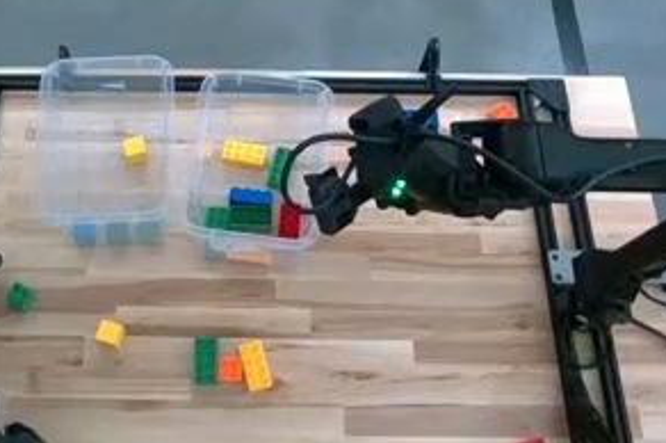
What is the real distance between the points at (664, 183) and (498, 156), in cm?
14.8
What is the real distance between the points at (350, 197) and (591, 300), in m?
0.380
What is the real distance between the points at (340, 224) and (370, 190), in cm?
5.2
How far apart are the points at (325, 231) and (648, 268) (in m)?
0.389
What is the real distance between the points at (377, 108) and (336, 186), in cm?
8.7
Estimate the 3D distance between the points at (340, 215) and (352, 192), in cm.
2.9
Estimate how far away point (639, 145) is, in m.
0.638
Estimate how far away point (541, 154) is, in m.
0.627
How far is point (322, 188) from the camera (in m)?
0.727
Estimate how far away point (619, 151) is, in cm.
63.5
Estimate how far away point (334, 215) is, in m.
0.734
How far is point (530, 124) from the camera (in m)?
0.639
